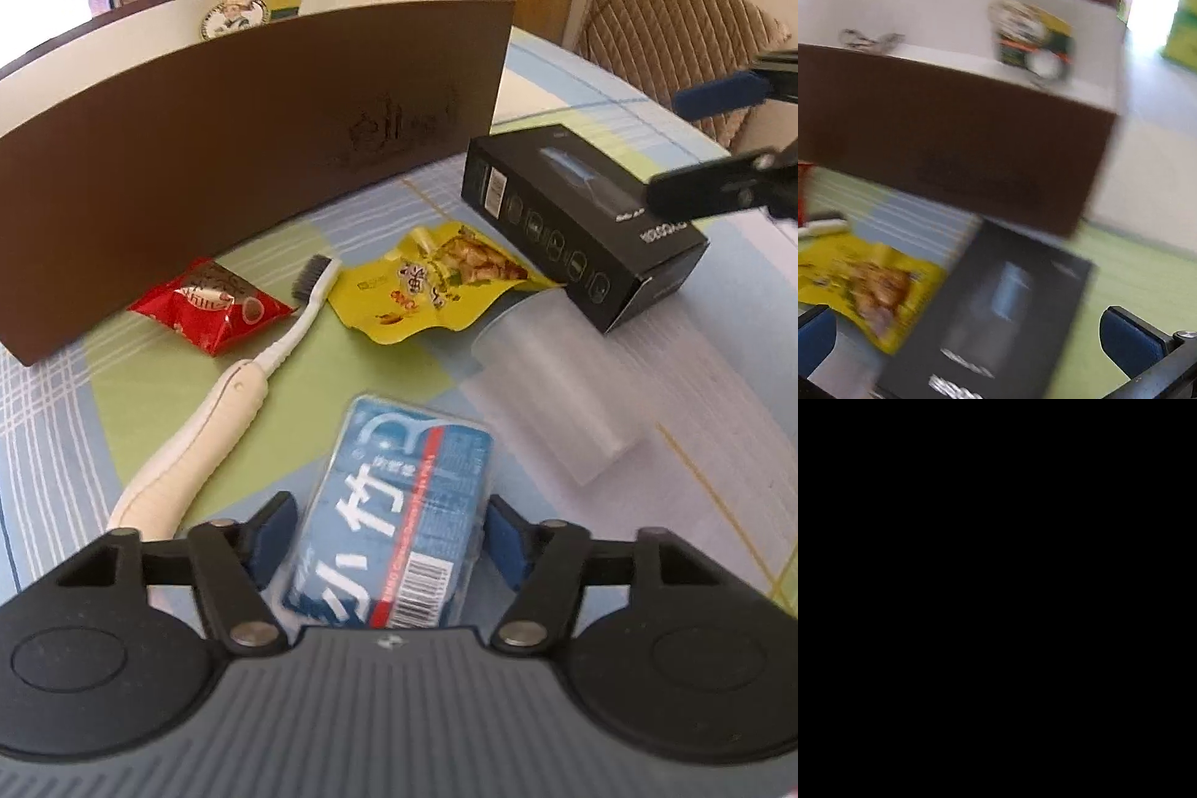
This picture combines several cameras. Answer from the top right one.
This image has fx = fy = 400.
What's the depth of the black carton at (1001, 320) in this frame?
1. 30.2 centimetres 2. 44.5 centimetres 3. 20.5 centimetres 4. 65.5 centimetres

3

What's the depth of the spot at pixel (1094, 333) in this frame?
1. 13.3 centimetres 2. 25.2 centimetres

2

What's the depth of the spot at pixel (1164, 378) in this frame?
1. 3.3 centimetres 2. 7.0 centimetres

2

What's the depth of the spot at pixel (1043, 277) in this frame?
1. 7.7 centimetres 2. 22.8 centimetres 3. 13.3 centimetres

2

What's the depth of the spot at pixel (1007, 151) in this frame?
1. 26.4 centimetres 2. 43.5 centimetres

1

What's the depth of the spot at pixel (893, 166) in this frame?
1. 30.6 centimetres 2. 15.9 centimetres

1

